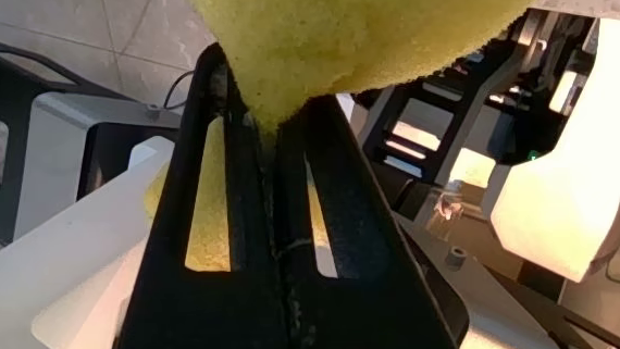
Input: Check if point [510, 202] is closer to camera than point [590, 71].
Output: no
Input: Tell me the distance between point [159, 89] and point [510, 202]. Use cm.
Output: 86
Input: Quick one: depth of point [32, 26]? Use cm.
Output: 173
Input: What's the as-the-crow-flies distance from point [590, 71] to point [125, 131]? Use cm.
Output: 69
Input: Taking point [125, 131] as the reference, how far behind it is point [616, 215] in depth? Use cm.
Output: 59
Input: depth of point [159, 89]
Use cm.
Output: 163
